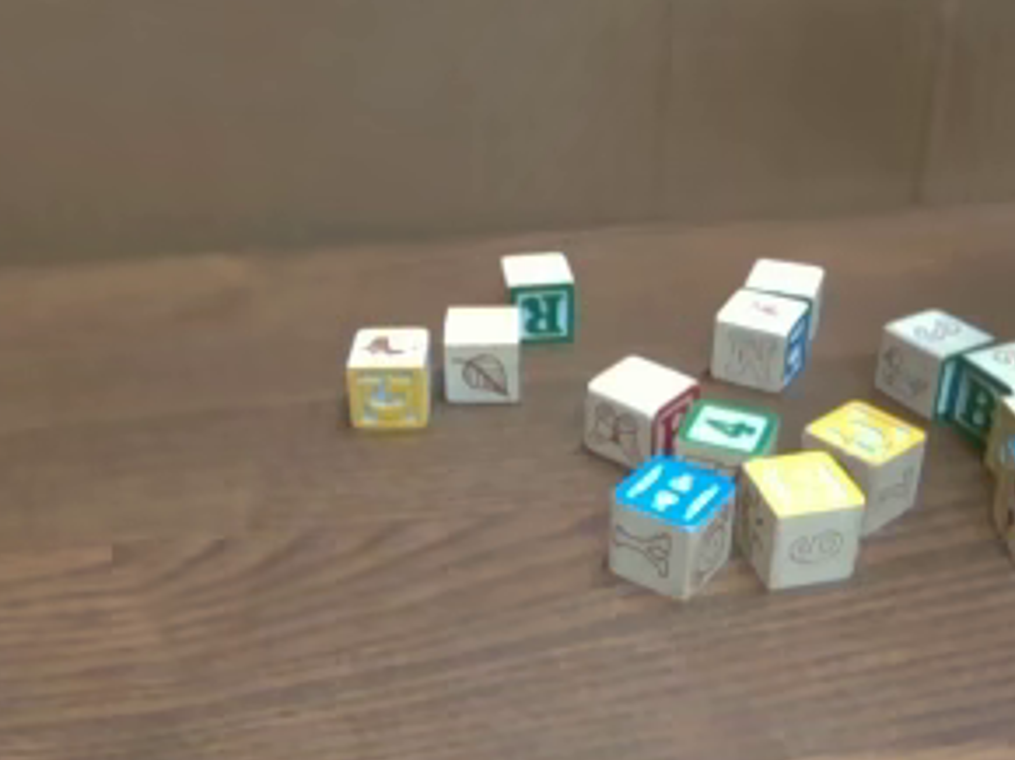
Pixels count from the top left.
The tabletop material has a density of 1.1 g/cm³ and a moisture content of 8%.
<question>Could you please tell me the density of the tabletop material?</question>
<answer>1.1 g/cm³</answer>
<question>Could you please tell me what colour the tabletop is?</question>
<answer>The tabletop is brown.</answer>
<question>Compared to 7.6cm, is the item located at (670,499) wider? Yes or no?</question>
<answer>No.</answer>
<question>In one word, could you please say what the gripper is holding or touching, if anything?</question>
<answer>Nothing</answer>
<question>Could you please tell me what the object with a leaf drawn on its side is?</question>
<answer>A toy alphabet block</answer>
